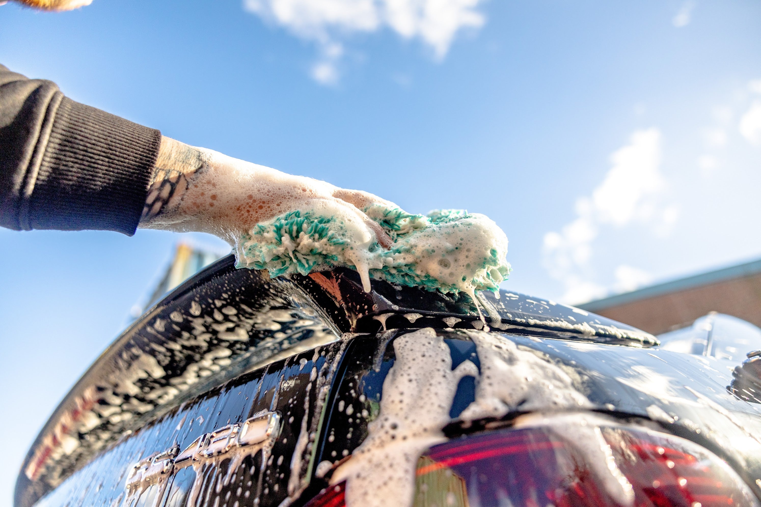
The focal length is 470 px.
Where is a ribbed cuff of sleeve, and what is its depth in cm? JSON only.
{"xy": [92, 172], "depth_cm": 38.0}
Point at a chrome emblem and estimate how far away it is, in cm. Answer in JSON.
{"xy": [203, 450], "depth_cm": 32.0}
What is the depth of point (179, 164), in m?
0.42
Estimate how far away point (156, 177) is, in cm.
41.2
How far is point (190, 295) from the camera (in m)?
0.46
